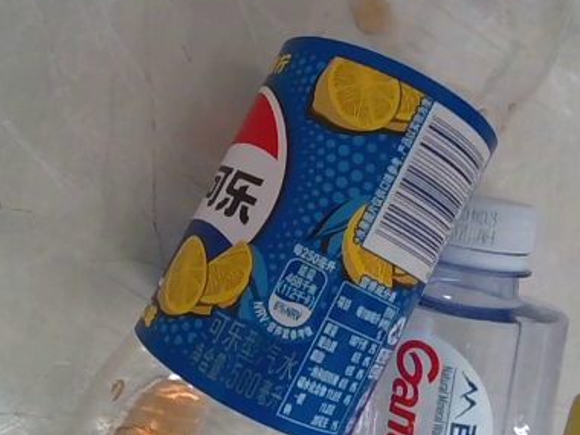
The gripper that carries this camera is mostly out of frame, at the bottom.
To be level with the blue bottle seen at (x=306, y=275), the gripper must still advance 3.2 centimetres.
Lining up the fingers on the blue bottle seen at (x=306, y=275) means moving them 0.9 centimetres right and 0.7 centimetres up.
